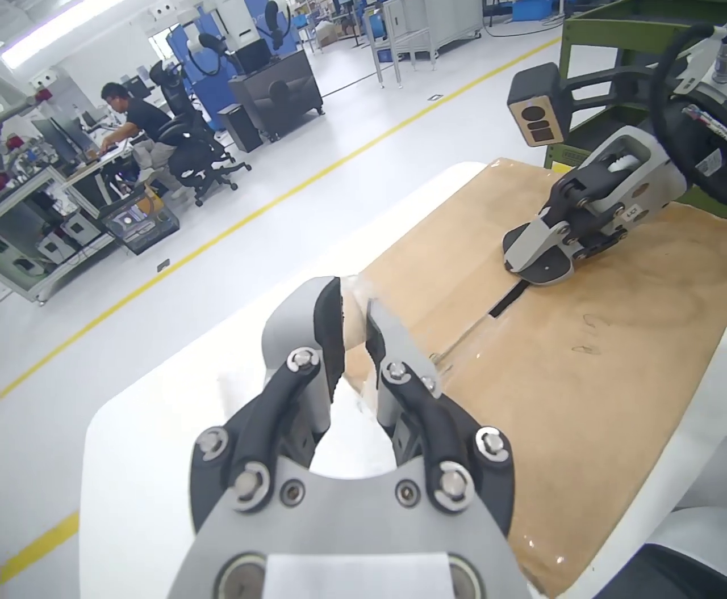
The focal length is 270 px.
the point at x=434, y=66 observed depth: 310 cm.
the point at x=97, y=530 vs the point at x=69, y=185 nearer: The point at x=97, y=530.
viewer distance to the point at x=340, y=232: 170 cm.
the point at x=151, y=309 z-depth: 183 cm.
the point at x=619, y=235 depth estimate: 19 cm.
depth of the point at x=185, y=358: 52 cm.
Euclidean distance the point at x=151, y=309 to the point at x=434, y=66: 394 cm.
